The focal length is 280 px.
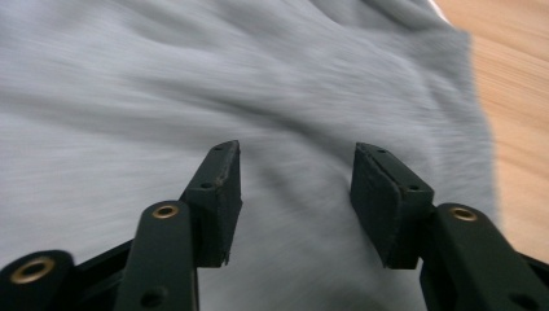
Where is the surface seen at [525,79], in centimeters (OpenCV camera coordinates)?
(13.6, -4.1, 15.1)

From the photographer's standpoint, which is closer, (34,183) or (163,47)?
(34,183)

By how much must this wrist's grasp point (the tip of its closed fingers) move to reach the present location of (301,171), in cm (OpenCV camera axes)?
(0.2, 0.0, 0.1)

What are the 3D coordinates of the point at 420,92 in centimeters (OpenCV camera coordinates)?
(7.7, -3.3, 14.8)

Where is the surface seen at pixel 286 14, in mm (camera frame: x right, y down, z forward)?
(8, -84, 168)

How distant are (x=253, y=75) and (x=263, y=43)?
1.00 inches

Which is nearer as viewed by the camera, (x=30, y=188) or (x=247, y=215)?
(x=247, y=215)

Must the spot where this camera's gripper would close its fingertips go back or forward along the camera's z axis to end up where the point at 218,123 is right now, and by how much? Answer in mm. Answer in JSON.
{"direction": "forward", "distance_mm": 29}

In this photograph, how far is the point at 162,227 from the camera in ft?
0.210

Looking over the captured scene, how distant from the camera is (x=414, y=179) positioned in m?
0.076

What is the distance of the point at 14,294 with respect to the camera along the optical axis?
51 mm

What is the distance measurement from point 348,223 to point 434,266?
3.3 centimetres

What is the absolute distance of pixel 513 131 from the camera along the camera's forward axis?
5.43 inches

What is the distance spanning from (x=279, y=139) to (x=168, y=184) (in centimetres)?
5.0

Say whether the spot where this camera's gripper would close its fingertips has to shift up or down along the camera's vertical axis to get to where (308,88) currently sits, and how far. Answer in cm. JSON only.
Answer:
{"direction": "up", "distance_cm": 4.2}

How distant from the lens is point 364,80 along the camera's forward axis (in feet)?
0.497

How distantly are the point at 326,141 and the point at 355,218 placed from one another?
3.7 cm

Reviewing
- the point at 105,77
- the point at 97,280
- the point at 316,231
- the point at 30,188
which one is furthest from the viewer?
the point at 105,77

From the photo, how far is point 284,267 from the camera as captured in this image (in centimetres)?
11.3

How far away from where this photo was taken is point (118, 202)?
4.90 inches

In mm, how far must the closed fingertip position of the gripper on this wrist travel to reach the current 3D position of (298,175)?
2

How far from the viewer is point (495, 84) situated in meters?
0.150

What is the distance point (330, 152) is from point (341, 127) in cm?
1.6

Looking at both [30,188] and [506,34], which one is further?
[506,34]

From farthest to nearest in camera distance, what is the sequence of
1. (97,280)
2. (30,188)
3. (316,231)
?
1. (30,188)
2. (316,231)
3. (97,280)

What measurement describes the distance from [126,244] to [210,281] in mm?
54

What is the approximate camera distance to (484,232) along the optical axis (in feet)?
0.204
